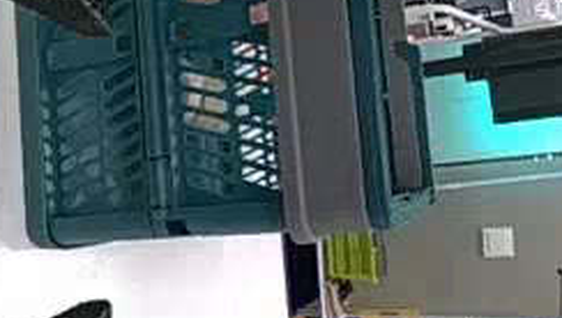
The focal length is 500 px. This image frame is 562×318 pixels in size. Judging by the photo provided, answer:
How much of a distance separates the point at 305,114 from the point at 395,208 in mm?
82

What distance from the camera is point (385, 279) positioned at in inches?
89.26

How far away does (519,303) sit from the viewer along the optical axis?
2027 millimetres

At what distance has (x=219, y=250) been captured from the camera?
0.59 metres

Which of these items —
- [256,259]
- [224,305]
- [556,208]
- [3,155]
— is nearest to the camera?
[3,155]

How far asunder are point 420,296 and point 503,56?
1.20m

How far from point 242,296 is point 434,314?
1.76 metres

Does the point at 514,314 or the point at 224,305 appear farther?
the point at 514,314

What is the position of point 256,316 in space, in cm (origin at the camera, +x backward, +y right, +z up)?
(-66.9, -3.1, -21.1)

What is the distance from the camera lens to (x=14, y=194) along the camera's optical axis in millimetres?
341

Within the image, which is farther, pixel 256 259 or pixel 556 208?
pixel 556 208

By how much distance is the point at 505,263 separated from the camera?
6.768 ft

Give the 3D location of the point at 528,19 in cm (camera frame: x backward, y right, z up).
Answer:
(-142.1, 72.7, 40.9)

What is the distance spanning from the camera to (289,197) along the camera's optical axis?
27.8 centimetres

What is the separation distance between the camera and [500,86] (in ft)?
4.84

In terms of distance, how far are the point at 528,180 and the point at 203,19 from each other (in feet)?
6.79

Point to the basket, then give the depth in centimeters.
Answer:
[95, 203], 34.0 centimeters

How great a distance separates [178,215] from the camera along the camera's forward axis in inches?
12.22
